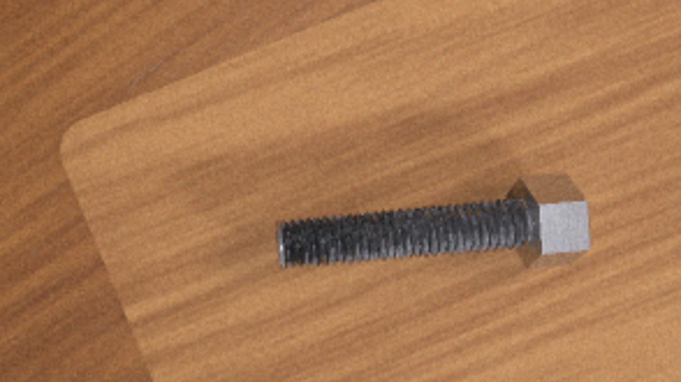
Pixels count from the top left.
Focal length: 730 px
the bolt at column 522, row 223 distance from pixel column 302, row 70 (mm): 101
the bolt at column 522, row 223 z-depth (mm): 288
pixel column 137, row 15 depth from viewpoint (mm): 279
